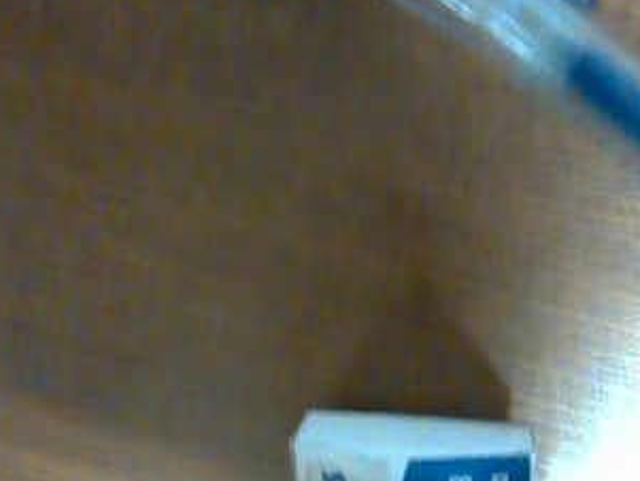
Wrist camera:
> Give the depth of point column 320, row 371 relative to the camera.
Roughly 4 inches from the viewpoint.
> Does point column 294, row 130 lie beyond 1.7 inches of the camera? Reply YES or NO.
YES
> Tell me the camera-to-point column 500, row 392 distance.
Approximately 4 inches.
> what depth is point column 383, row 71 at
Its depth is about 3 inches.
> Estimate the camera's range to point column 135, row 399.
4 inches or so.
